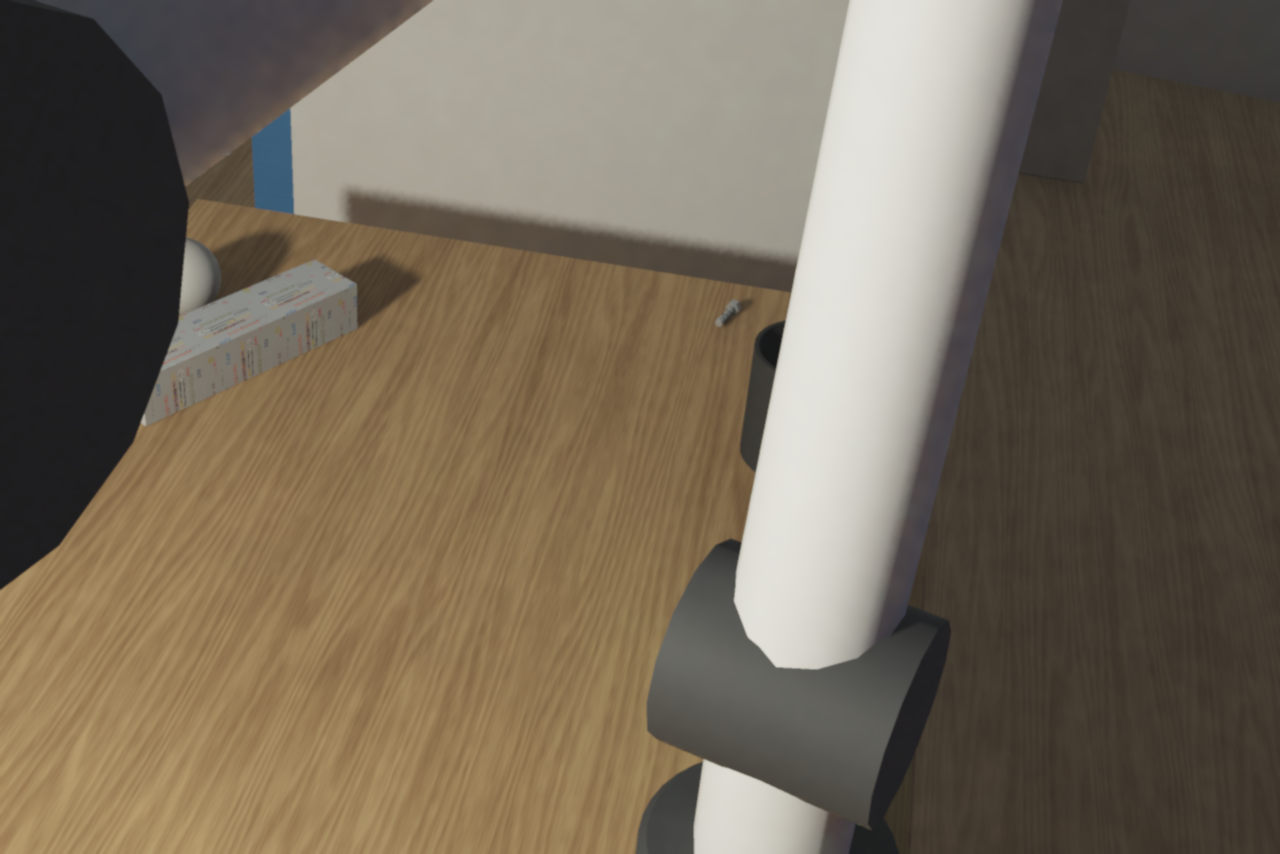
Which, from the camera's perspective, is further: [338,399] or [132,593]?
[338,399]

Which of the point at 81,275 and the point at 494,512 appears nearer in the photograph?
the point at 81,275

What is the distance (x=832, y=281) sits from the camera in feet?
2.228

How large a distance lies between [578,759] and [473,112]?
82.2cm

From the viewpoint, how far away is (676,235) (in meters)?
1.651

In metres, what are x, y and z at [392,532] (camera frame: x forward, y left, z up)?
(1.091, 0.153, -0.065)

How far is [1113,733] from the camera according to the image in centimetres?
188.6

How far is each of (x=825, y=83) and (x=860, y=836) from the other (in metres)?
0.837

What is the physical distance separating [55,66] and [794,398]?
47.6cm

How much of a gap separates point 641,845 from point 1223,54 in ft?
9.211

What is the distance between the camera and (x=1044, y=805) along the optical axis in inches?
70.55

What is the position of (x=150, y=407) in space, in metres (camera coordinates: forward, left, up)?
(1.154, 0.320, 0.013)

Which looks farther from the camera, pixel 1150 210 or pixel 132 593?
pixel 1150 210

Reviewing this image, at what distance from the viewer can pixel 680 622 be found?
2.533 feet

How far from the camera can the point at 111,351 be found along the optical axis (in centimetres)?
29.3

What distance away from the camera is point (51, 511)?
11.53 inches

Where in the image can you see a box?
[252,334]

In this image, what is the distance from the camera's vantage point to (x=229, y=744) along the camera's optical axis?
936 mm
